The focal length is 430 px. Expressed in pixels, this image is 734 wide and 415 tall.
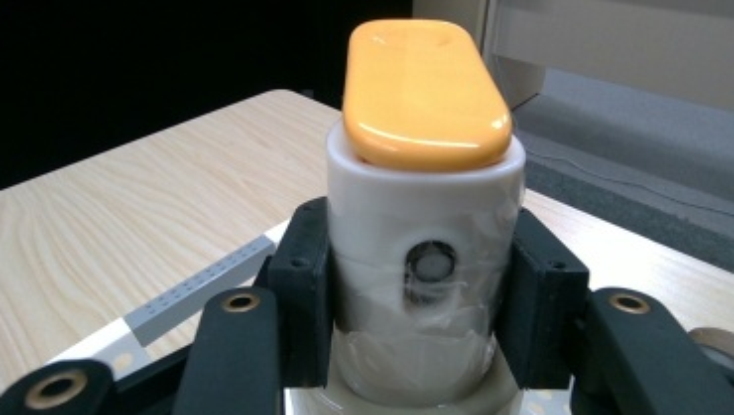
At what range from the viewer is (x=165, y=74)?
86.6 centimetres

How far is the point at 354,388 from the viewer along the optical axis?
0.080m

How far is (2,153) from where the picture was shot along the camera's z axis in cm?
71.5

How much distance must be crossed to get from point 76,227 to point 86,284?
8.0 cm

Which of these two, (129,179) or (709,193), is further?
(709,193)

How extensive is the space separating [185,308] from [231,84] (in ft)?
2.860

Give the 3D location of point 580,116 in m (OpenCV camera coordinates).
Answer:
(0.974, -0.417, 1.951)

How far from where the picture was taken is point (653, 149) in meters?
1.707

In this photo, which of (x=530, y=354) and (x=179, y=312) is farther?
(x=179, y=312)

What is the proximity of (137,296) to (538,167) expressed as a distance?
5.146 feet

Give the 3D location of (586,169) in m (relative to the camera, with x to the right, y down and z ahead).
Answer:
(0.826, -0.142, 1.613)

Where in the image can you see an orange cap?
(425, 96)

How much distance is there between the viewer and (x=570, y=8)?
1.360m

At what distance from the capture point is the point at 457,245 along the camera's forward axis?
0.064 meters

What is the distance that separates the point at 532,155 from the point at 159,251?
1.599 m

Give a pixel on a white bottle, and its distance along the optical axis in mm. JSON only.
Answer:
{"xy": [425, 286], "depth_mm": 67}

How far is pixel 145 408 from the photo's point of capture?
6.2cm

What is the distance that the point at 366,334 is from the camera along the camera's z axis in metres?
0.074

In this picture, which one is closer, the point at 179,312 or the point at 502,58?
the point at 179,312
